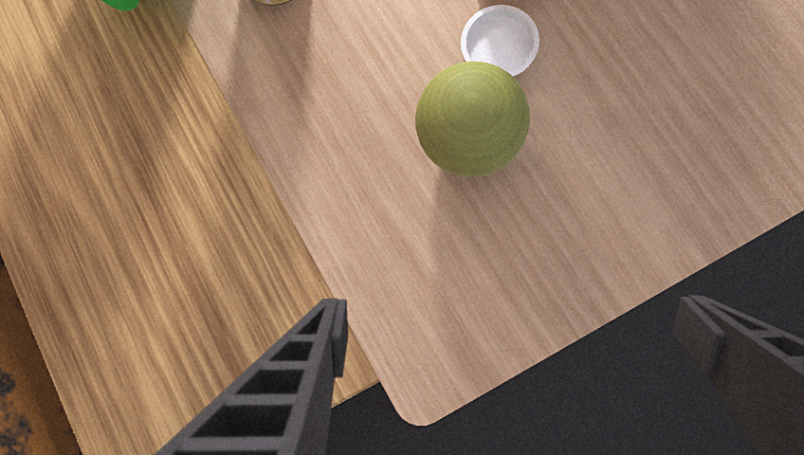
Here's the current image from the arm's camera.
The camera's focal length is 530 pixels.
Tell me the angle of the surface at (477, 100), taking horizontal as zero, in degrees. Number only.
6
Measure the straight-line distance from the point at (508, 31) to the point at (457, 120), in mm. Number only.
110
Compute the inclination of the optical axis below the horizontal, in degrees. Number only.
81
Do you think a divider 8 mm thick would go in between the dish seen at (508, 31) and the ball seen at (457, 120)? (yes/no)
yes
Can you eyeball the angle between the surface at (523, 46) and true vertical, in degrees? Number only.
90
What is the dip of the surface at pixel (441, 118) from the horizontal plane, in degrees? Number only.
35
